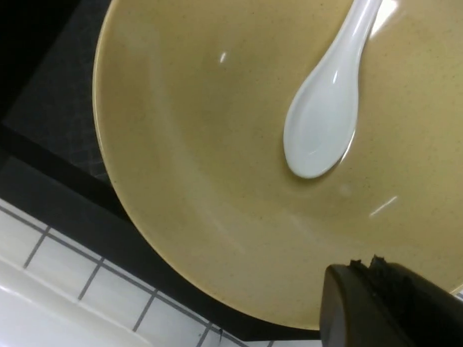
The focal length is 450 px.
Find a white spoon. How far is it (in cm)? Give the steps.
Position in the image: (320, 124)
Edges: (309, 178), (340, 27)
Span in the image = √((340 − 309)² + (178 − 27)²) = 154 px
Real span ≈ 9.0 cm
Depth = focal length × real span ÷ span in the image = 450 × 9.0 ÷ 154 = 26.3 cm
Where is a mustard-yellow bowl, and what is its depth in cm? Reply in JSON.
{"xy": [221, 150], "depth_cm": 26.8}
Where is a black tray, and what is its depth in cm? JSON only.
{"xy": [37, 100], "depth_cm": 29.4}
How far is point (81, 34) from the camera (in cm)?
30.0
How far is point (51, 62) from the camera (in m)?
0.297
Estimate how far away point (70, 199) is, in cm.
26.3
